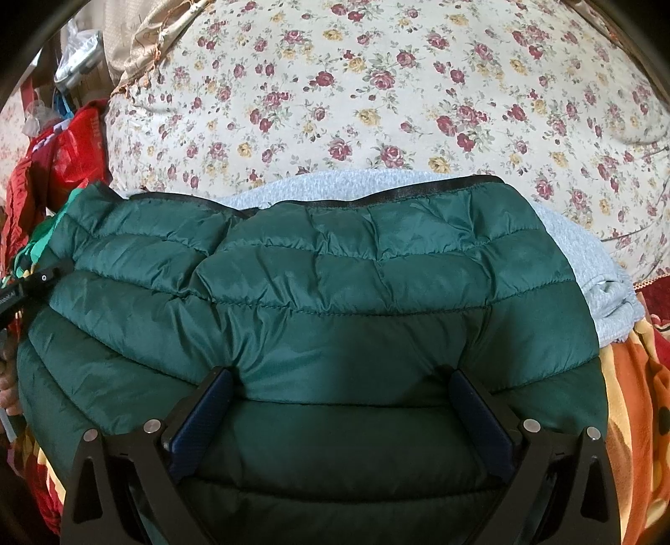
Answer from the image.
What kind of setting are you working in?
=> It looks like a home interior, with clothing and patterned fabrics spread out in front of a floral cloth.
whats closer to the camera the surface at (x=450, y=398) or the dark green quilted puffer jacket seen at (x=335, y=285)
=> the surface at (x=450, y=398)
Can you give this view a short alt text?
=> A gripper's two fingers reach toward a quilted dark green garment, with floral fabric behind it.
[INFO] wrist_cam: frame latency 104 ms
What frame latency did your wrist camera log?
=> The wrist camera logged a frame latency of 104 ms.
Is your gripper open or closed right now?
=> Open, fingers spread apart
